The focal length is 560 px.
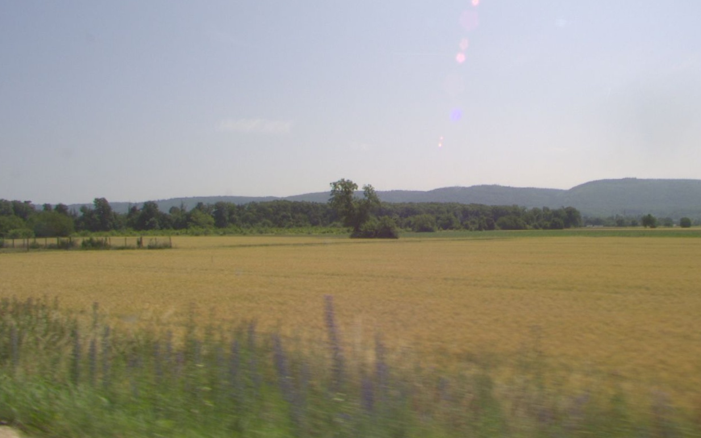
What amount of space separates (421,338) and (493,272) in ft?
51.1

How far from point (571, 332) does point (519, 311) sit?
8.44ft

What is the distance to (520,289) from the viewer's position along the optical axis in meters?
19.0

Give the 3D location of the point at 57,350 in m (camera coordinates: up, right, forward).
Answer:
(-1.73, -3.93, 7.97)

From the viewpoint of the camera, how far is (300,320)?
12.9 metres

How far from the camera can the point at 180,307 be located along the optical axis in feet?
50.6

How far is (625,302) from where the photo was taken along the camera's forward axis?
1493 cm

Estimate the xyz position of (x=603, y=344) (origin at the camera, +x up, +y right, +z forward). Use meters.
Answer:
(-2.19, 4.60, 9.66)

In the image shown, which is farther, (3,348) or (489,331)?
(489,331)

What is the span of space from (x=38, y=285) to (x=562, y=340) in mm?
20158

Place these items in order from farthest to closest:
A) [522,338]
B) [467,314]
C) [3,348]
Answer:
[467,314] > [522,338] > [3,348]

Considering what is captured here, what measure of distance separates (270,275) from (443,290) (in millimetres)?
10148

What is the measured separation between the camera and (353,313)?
45.5 feet

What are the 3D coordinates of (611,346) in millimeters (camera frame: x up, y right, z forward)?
(-2185, 4642, 9439)

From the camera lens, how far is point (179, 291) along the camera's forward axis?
1924 centimetres

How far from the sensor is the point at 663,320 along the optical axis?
11398 mm

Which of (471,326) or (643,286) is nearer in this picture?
(471,326)

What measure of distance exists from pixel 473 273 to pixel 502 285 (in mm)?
4564

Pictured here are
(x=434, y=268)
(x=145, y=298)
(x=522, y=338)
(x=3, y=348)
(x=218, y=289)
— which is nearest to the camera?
(x=3, y=348)

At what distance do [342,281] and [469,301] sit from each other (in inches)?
307

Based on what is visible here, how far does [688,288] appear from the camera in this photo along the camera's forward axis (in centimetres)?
1737

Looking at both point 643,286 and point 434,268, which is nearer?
point 643,286

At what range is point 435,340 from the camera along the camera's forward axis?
9.75 m
